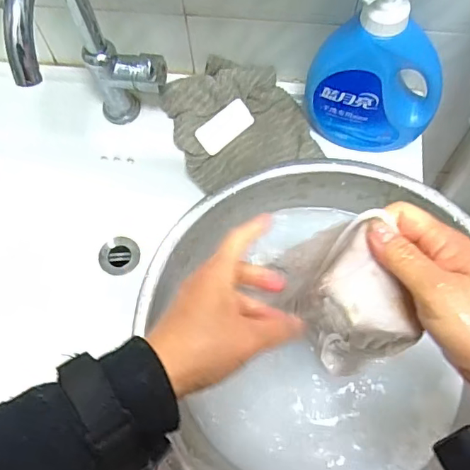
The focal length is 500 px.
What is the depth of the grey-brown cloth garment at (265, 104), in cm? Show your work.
Opposite edges: (173, 142), (294, 99)
Real size ≈ 16.7 cm
Size in the image = √((294 - 173)² + (142 - 99)²) = 128 px
Distance = focal length × real size / size in the image = 500 × 16.7 / 128 = 65.2 cm
